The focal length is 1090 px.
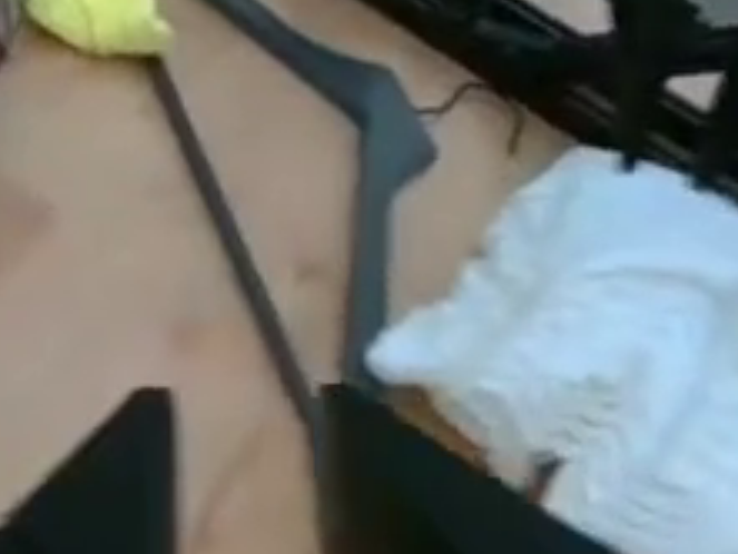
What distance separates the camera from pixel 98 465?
8.4cm

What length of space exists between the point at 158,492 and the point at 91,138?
0.507m

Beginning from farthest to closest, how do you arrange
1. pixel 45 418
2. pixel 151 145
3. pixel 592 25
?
pixel 592 25 > pixel 151 145 > pixel 45 418

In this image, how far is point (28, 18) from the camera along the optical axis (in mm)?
592

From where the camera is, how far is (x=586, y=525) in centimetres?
47.5

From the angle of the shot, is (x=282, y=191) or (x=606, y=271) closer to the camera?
(x=606, y=271)

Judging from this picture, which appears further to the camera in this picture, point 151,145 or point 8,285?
point 151,145

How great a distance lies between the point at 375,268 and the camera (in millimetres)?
583

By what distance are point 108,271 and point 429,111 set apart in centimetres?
24.7

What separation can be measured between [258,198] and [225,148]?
37 millimetres

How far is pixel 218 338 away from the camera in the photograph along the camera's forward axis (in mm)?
527

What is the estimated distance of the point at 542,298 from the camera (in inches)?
20.12

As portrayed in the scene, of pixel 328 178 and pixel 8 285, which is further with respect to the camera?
pixel 328 178

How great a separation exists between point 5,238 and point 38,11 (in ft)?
0.506

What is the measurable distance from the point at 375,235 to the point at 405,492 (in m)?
0.514

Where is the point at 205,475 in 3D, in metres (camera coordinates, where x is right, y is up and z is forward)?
(-0.074, -0.089, 0.482)

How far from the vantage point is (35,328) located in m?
0.486

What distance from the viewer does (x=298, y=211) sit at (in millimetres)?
592

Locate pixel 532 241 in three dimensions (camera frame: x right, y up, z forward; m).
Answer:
(0.075, 0.017, 0.545)

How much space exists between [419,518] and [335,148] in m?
0.563

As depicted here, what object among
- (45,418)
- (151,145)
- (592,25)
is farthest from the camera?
(592,25)

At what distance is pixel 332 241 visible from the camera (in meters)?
0.592

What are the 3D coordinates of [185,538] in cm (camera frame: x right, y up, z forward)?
(-7.9, -11.2, 46.2)
